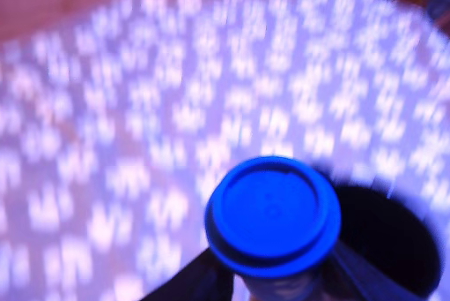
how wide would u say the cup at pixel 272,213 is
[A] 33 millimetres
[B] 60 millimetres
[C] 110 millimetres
A
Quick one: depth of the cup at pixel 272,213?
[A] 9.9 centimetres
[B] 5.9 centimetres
A
